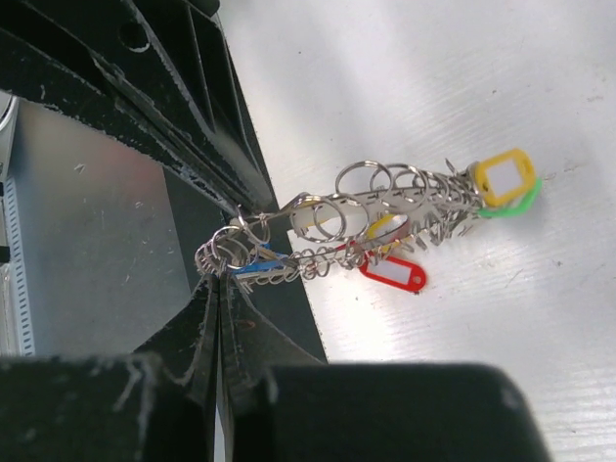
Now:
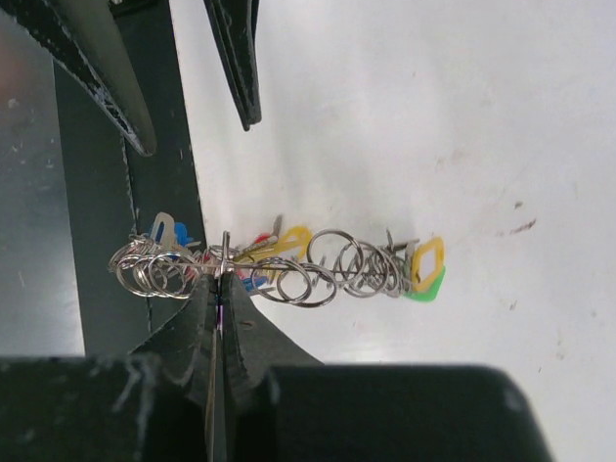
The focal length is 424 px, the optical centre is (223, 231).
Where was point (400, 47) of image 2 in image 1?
[471, 67]
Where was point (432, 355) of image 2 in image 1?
[593, 415]
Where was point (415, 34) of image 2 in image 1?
[485, 49]
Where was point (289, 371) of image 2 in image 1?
on the gripper
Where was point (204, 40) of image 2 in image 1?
[276, 114]
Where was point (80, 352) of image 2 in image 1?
hidden
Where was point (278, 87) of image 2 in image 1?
[350, 140]
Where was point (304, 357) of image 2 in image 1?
on the gripper
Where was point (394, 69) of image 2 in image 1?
[469, 91]
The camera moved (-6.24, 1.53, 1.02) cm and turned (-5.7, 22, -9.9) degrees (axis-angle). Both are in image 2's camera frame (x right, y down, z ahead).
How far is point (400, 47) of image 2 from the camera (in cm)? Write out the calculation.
Match in image 1: (471, 67)
Lens distortion: small
Corrected for the turn = (471, 67) rotated by (5.7, -22, 9.9) degrees = (315, 72)
Parallax in x = 315 - 400 = -85 px
Pixels from centre = 315 - 223 = 92 px
Depth = (focal length · move right - pixels from centre · move ahead) / parallax = (424 · (-6.24) - 92 · 1.02) / (-85) = (-2645.76 - 93.84) / (-85) = -2739.6 / (-85) = 32.2 cm
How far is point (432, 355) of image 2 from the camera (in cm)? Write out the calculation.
Match in image 1: (593, 415)
Lens distortion: small
Corrected for the turn = (593, 415) rotated by (5.7, -22, 9.9) degrees = (339, 372)
Parallax in x = 339 - 432 = -93 px
Pixels from centre = 339 - 223 = 116 px
Depth = (focal length · move right - pixels from centre · move ahead) / parallax = (424 · (-6.24) - 116 · 1.02) / (-93) = (-2645.76 - 118.32) / (-93) = -2764.08 / (-93) = 29.7 cm
